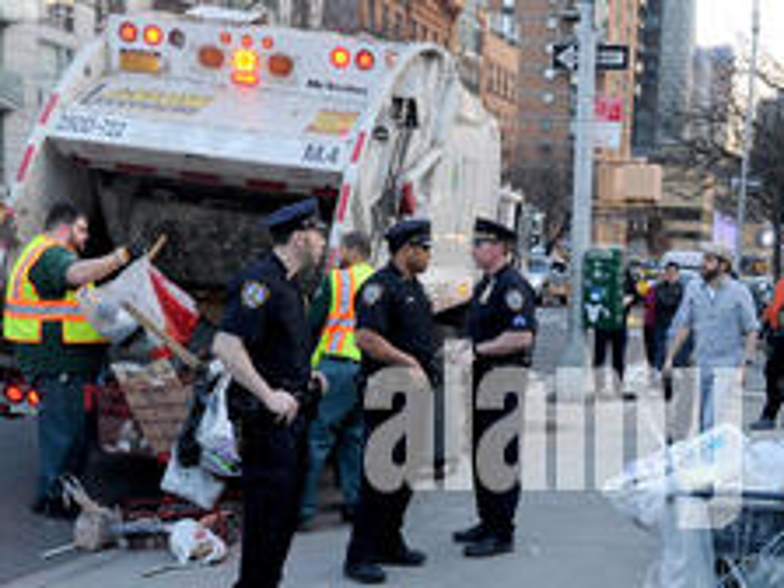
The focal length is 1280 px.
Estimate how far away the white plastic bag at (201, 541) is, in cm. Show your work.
Endpoints: (167, 543), (227, 543)
Physical size ≈ 34.4 cm
Size in the image = 227 − 167 = 60 px
Distance = focal length × physical size / size in the image = 1280 × 34.4 / 60 = 733.9 cm
